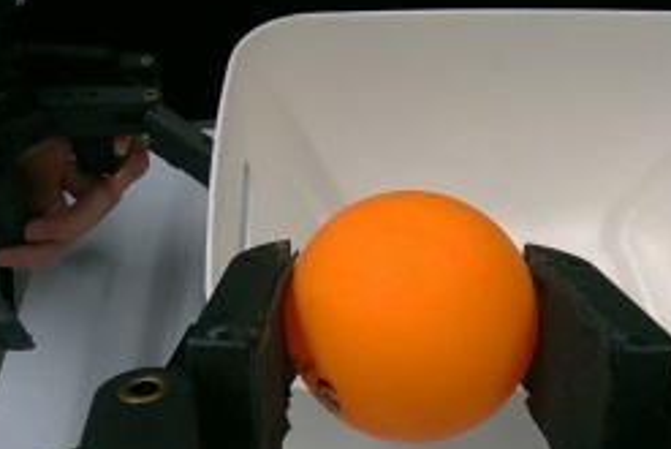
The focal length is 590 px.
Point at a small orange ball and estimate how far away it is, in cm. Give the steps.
Location: (408, 300)
Endpoints: (323, 403), (498, 228)
Size in pixels = sqrt((498 - 323)^2 + (403 - 228)^2) = 247 px
Physical size ≈ 3.6 cm
Distance from the camera = focal length * physical size / size in pixels = 590 * 3.6 / 247 = 8.6 cm
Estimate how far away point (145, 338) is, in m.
0.323
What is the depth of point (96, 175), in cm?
29.2
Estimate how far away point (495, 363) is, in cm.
8.1
